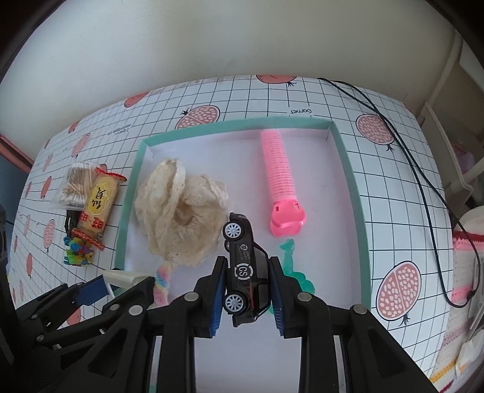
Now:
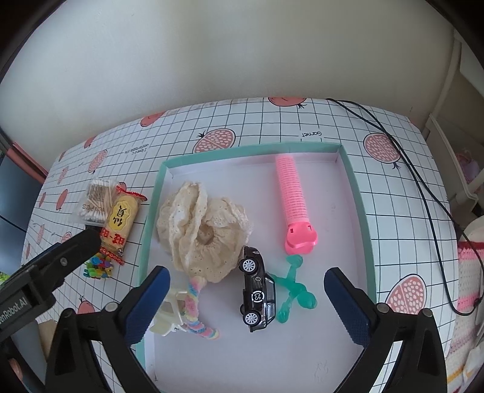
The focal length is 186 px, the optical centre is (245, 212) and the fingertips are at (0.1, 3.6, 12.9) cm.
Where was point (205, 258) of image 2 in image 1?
[183, 240]
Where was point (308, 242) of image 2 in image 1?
[296, 222]
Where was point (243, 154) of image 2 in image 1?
[227, 129]
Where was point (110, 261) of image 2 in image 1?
[90, 246]
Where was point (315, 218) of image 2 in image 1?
[303, 197]
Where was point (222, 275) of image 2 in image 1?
[202, 259]
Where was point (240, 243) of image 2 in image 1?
[220, 224]
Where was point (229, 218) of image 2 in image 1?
[207, 195]
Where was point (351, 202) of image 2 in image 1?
[343, 181]
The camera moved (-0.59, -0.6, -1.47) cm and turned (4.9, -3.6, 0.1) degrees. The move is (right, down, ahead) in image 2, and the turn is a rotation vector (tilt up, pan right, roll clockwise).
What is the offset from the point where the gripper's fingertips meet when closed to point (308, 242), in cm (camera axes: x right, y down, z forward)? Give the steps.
In image 1: (296, 222)
Lens distortion: small
With the camera's turn undone = (296, 222) rotated by (-4.9, 3.6, -0.1) degrees = (309, 238)
Disparity in y = 238 - 242 = -4 px, too small to triangulate
Depth by eye ≈ 14.9 cm
Right of the camera ≈ 5.3 cm
Down from the camera ≈ 2.5 cm
Offset = (right, down, depth) - fingertips = (5.3, 2.5, 14.9) - (0.1, 3.6, 12.9) = (5.2, -1.1, 2.0) cm
Is that point where the fingertips would close? no
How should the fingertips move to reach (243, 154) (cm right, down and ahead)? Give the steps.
In image 1: (227, 129)
Lens distortion: small
With the camera's turn undone = (227, 129) rotated by (-4.9, 3.6, -0.1) degrees = (239, 148)
Disparity in y = 148 - 154 = -6 px, too small to triangulate
Depth by eye ≈ 21.6 cm
Right of the camera ≈ -0.2 cm
Down from the camera ≈ -7.0 cm
Offset = (right, down, depth) - fingertips = (-0.2, -7.0, 21.6) - (0.1, 3.6, 12.9) = (-0.3, -10.6, 8.7) cm
Is that point where the fingertips would close? no
